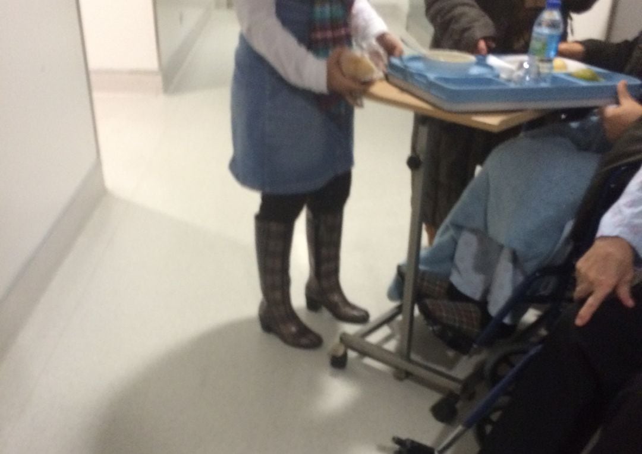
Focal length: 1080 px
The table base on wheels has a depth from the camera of 2.99 meters.
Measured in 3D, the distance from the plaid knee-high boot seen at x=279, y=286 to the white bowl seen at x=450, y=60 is 0.90 meters.
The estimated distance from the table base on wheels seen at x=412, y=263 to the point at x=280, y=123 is 0.53 meters.
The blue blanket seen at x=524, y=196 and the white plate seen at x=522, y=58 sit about 0.41 meters from each other.
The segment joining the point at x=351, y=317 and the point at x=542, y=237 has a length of 0.83 meters.
